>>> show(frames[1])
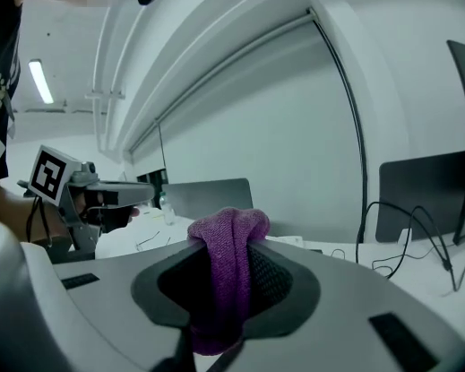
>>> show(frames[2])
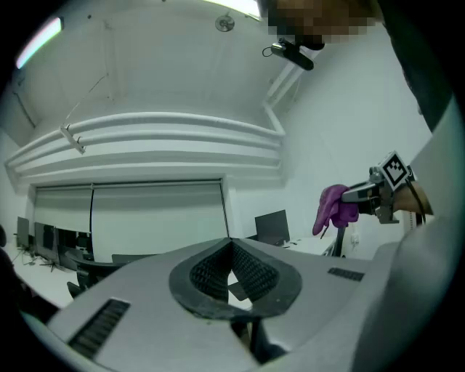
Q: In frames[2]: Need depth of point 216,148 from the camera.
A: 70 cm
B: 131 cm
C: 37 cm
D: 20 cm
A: B: 131 cm
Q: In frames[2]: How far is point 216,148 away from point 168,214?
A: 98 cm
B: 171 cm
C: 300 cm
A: A: 98 cm
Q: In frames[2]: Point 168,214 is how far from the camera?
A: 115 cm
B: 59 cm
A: A: 115 cm
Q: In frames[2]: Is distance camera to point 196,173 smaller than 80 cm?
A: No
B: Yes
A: A: No
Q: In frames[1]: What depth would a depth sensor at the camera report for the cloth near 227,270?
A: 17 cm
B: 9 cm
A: B: 9 cm
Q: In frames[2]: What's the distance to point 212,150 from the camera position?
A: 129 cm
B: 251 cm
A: A: 129 cm
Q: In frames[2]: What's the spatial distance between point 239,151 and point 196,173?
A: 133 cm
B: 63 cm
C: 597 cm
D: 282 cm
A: B: 63 cm
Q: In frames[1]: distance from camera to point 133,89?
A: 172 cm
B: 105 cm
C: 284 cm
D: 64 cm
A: B: 105 cm
